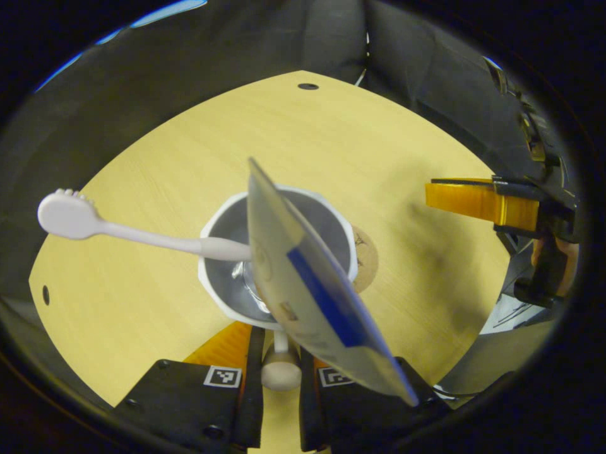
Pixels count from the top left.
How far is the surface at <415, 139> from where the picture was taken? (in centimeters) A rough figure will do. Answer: Around 34 cm.
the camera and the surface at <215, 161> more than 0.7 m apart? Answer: No.
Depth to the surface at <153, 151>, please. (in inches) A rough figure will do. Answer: Around 12 in.
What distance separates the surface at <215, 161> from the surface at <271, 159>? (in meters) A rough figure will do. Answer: Around 0.10 m.
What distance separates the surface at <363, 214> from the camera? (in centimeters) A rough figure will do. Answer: Around 26 cm.
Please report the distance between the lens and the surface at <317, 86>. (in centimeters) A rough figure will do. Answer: Around 43 cm.
